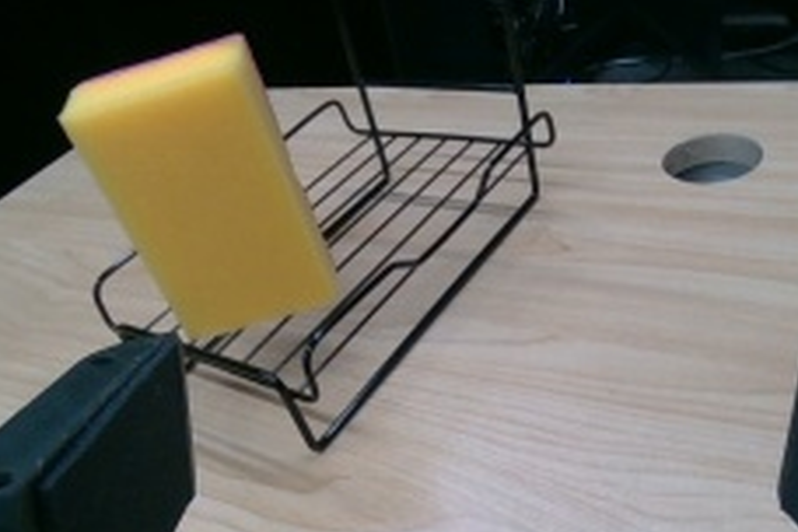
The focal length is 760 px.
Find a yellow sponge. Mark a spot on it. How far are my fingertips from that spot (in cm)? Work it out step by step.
Where the fingertips would meet: pixel (485, 394), depth ≈ 11.2 cm
Yellow sponge: pixel (166, 120), depth ≈ 27.1 cm
Ahead = object depth - fingertip depth = 27.1 - 11.2 = 15.9 cm
Right of the fingertips ≈ -10.1 cm
Down from the fingertips ≈ -8.8 cm
Distance = sqrt(ahead^2 + right^2 + down^2) = sqrt(15.9^2 + (-10.1)^2 + (-8.8)^2) = 20.8 cm
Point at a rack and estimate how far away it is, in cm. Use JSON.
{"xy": [425, 197], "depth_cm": 44.8}
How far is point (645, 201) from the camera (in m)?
0.39
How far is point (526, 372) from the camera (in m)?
0.32
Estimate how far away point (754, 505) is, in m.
0.25
